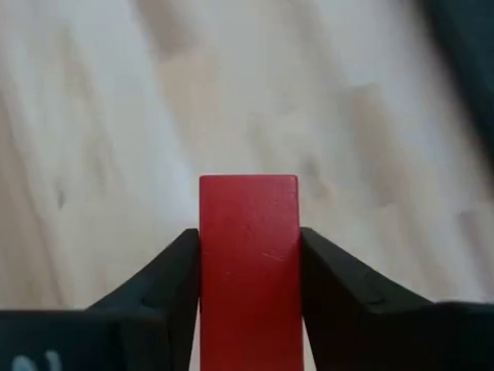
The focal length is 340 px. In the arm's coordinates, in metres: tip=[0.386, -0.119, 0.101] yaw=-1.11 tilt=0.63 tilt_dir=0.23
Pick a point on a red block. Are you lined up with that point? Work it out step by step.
Red block: pixel (249, 237)
Spot straight below the gripper: (242, 244)
Offset right in the image ≈ -0.002 m
Offset up in the image ≈ 0.001 m
Image right, in the arm's axes = (cos(yaw), sin(yaw)) = (cos(-1.11), sin(-1.11)) = (0.445, -0.896)
Image up, in the arm's axes = (-sin(yaw), cos(yaw)) = (0.896, 0.445)
Move = offset right * image right + offset up * image up = -0.002 * (0.445, -0.896) + 0.001 * (0.896, 0.445) = (0.000, 0.002) m
New position = tip + move = (0.386, -0.119) + (0.000, 0.002) = (0.386, -0.117) m
Length of the move = sqrt(0.000^2 + 0.002^2) = 0.002 m
Lined up (within 0.02 m)? 0.002 < 0.02, so yes
